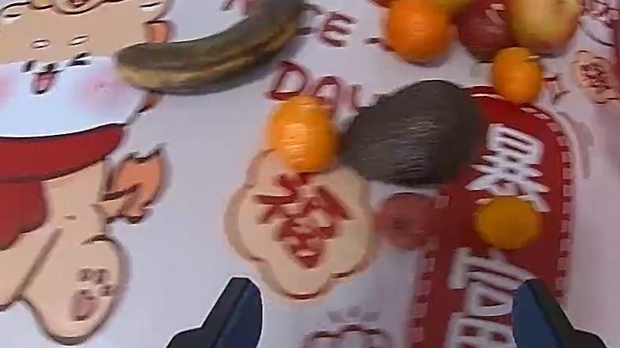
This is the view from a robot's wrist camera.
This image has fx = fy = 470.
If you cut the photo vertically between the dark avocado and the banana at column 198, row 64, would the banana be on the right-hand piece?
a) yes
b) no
b)
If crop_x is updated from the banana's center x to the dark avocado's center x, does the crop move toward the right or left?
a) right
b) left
a)
